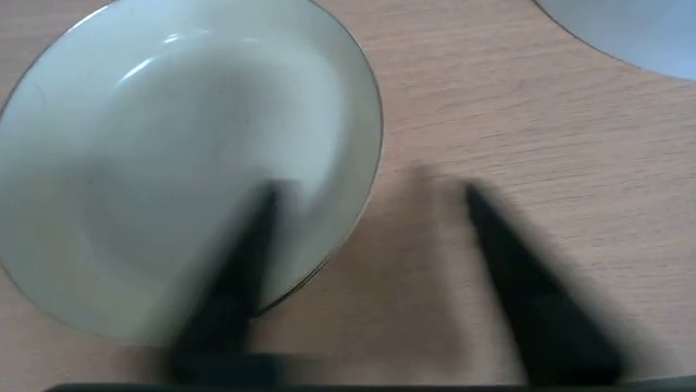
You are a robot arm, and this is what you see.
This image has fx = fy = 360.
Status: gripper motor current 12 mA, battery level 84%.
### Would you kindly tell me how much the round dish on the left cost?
I can't tell from the photo.

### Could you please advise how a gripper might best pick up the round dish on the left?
Grip it gently by the rim.

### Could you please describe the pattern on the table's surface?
A light wood grain.

### Depth estimate for pixel 456,35, please.
Pixel 456,35 sits about 6.5 inches away.

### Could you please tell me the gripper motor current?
12 mA

